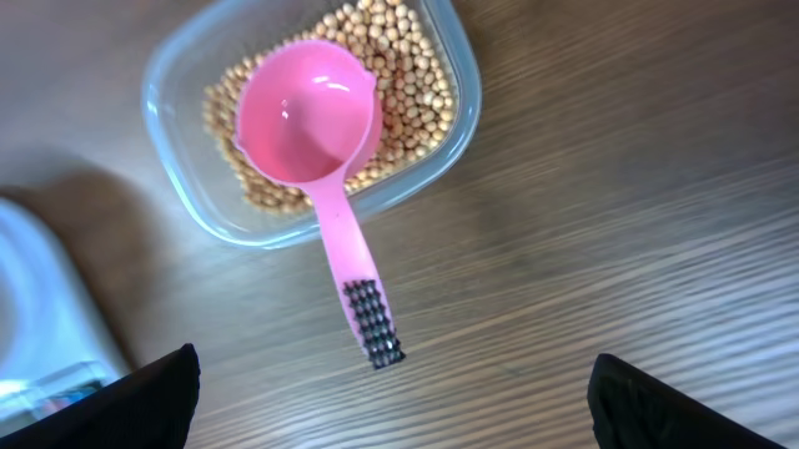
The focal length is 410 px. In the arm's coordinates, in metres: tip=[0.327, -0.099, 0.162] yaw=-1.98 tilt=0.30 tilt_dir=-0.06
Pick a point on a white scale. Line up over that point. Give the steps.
White scale: pixel (63, 361)
Going straight down, the gripper lands at: (425, 238)
Offset right in the image ~ -0.272 m
Offset up in the image ~ -0.099 m
Image right, in the arm's axes = (cos(yaw), sin(yaw)) = (cos(-1.98), sin(-1.98)) = (-0.398, -0.917)
Image up, in the arm's axes = (-sin(yaw), cos(yaw)) = (0.917, -0.398)
Move = offset right * image right + offset up * image up = -0.272 * (-0.398, -0.917) + (-0.099) * (0.917, -0.398) = (0.017, 0.289) m
Target = tip + move = (0.327, -0.099) + (0.017, 0.289) = (0.344, 0.190) m
Distance to move = sqrt(0.017**2 + 0.289**2) = 0.289 m
Lined up before moving (within 0.02 m)? 0.289 >= 0.02, so no
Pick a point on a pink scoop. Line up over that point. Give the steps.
Pink scoop: pixel (308, 124)
Going straight down, the gripper lands at: (425, 238)
Offset right in the image ~ -0.062 m
Offset up in the image ~ 0.069 m
Image right, in the arm's axes = (cos(yaw), sin(yaw)) = (cos(-1.98), sin(-1.98)) = (-0.398, -0.917)
Image up, in the arm's axes = (-sin(yaw), cos(yaw)) = (0.917, -0.398)
Move = offset right * image right + offset up * image up = -0.062 * (-0.398, -0.917) + 0.069 * (0.917, -0.398) = (0.088, 0.029) m
Target = tip + move = (0.327, -0.099) + (0.088, 0.029) = (0.415, -0.070) m
Distance to move = sqrt(0.088**2 + 0.029**2) = 0.093 m
Lined up before moving (within 0.02 m)? 0.093 >= 0.02, so no
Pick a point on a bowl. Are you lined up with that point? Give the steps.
Bowl: pixel (240, 26)
Going straight down, the gripper lands at: (425, 238)
Offset right in the image ~ -0.090 m
Offset up in the image ~ 0.116 m
Image right, in the arm's axes = (cos(yaw), sin(yaw)) = (cos(-1.98), sin(-1.98)) = (-0.398, -0.917)
Image up, in the arm's axes = (-sin(yaw), cos(yaw)) = (0.917, -0.398)
Move = offset right * image right + offset up * image up = -0.090 * (-0.398, -0.917) + 0.116 * (0.917, -0.398) = (0.142, 0.036) m
Target = tip + move = (0.327, -0.099) + (0.142, 0.036) = (0.469, -0.063) m
Distance to move = sqrt(0.142**2 + 0.036**2) = 0.146 m
Lined up (within 0.02 m)? 0.146 >= 0.02, so no
